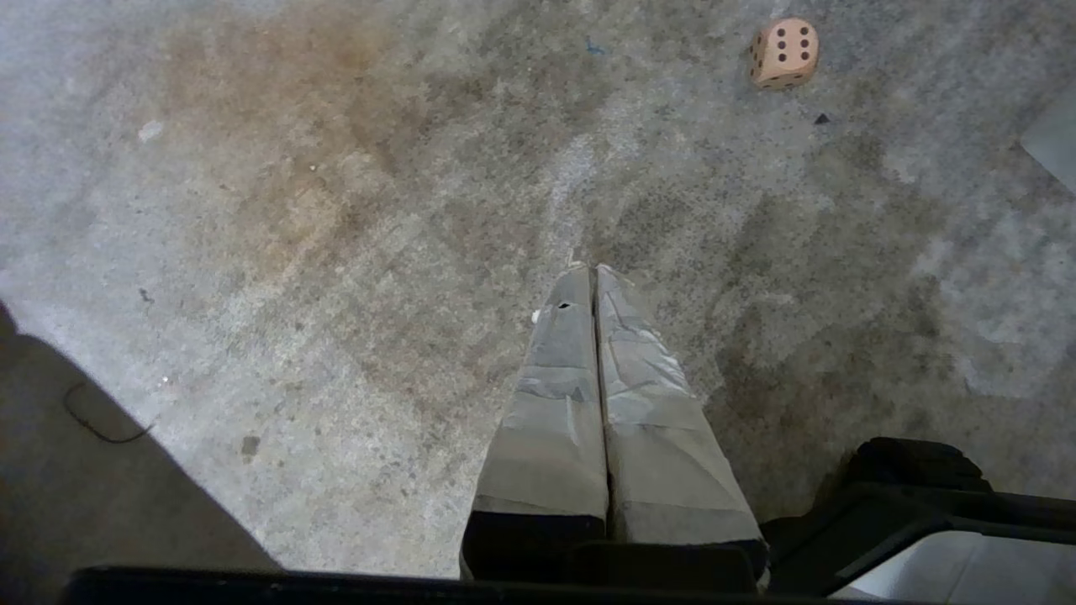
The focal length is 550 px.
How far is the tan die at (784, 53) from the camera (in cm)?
49.2
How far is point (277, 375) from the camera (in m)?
0.582
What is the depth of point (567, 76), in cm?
56.0
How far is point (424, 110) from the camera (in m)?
0.565
